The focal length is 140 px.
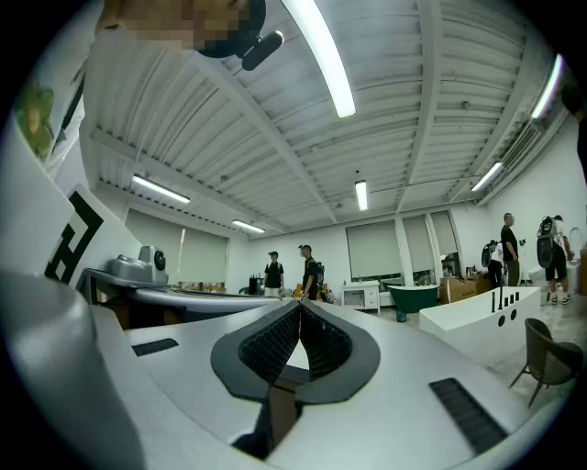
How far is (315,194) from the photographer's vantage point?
105.66 inches

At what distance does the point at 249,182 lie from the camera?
8.223ft

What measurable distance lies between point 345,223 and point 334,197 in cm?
149.9

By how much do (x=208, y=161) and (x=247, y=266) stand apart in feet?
14.54

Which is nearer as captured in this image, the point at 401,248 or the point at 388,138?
the point at 388,138

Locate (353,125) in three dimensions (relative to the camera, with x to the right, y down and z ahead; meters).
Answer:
(0.695, -1.408, 1.460)

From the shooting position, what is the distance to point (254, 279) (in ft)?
15.35

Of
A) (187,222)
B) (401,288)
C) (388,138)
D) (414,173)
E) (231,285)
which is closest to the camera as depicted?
(388,138)

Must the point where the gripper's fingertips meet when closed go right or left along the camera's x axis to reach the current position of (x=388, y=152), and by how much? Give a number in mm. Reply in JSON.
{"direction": "right", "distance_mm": 1449}

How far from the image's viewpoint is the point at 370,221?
4120 mm

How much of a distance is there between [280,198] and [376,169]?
212.6cm

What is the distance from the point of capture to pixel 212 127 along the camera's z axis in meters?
1.35

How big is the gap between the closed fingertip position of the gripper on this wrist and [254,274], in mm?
5765

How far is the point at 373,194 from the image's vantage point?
121.62 inches

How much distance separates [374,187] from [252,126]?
8.811 ft

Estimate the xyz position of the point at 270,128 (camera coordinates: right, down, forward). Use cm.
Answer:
(-34.3, -121.8, 136.7)

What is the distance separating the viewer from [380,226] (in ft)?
13.24

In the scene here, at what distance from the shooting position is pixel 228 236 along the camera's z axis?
498.7cm

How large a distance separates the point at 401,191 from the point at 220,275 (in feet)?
20.26

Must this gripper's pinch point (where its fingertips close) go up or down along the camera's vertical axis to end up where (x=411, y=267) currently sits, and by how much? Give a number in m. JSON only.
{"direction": "down", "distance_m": 0.882}

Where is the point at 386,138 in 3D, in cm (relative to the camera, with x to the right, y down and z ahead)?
(126.0, -139.6, 158.6)

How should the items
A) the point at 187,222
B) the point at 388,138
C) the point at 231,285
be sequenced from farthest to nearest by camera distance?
the point at 231,285 → the point at 187,222 → the point at 388,138

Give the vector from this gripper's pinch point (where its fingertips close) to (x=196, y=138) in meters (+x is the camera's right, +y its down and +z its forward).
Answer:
(-1.422, -1.387, 1.331)

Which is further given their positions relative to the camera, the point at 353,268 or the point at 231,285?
the point at 231,285

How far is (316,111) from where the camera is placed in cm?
130.0

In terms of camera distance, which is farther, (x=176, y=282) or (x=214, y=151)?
(x=176, y=282)

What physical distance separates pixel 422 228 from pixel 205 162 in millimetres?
5557
